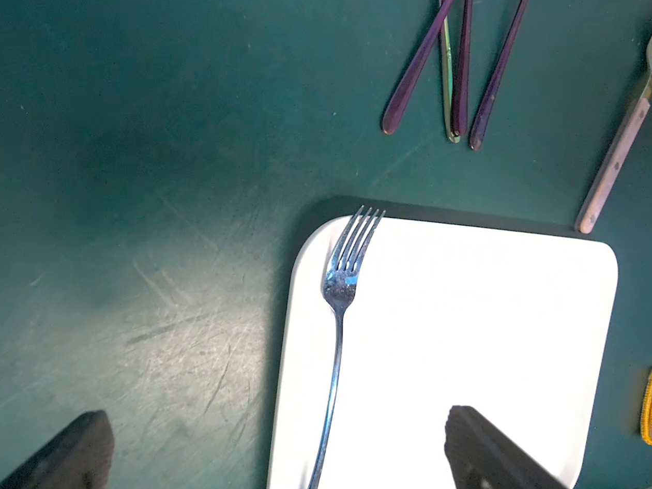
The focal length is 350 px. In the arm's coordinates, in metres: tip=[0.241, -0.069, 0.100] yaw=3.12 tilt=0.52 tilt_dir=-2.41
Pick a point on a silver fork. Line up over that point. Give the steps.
Silver fork: at (338, 336)
Going straight down, the gripper lands at: (213, 284)
Gap right in the image ≈ 0.070 m
Gap up in the image ≈ -0.039 m
Image right, in the arm's axes = (cos(yaw), sin(yaw)) = (cos(3.12), sin(3.12)) = (-1.000, 0.022)
Image up, in the arm's axes = (-sin(yaw), cos(yaw)) = (-0.022, -1.000)
Move = gap right × image right + gap up × image up = 0.070 × (-1.000, 0.022) + (-0.039) × (-0.022, -1.000) = (-0.069, 0.041) m
Goal = tip + move = (0.241, -0.069) + (-0.069, 0.041) = (0.172, -0.028) m
Length of the move = √((-0.069)² + 0.041²) = 0.080 m
Lined up to begin with (within 0.02 m)? 0.080 ≥ 0.02, so no
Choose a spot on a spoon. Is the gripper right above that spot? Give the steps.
Spoon: at (642, 103)
Going straight down, the gripper lands at: (213, 284)
Gap right in the image ≈ 0.357 m
Gap up in the image ≈ 0.099 m
Image right, in the arm's axes = (cos(yaw), sin(yaw)) = (cos(3.12), sin(3.12)) = (-1.000, 0.022)
Image up, in the arm's axes = (-sin(yaw), cos(yaw)) = (-0.022, -1.000)
Move = gap right × image right + gap up × image up = 0.357 × (-1.000, 0.022) + 0.099 × (-0.022, -1.000) = (-0.359, -0.091) m
Goal = tip + move = (0.241, -0.069) + (-0.359, -0.091) = (-0.118, -0.160) m
Length of the move = √((-0.359)² + (-0.091)²) = 0.370 m
Lined up (within 0.02 m)? 0.370 ≥ 0.02, so no
